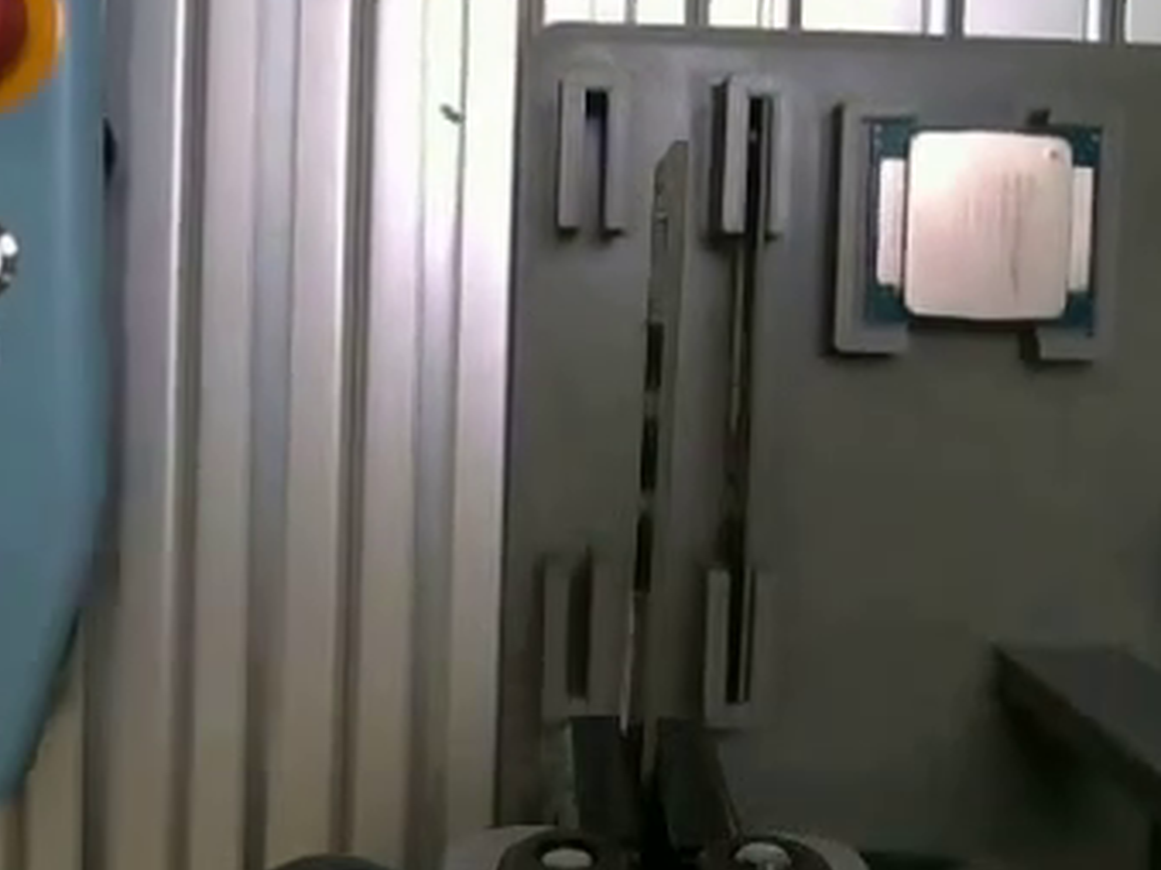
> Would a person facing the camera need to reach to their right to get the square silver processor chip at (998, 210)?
no
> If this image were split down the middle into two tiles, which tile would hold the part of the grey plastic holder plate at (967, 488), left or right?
right
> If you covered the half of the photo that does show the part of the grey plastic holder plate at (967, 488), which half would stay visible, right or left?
left
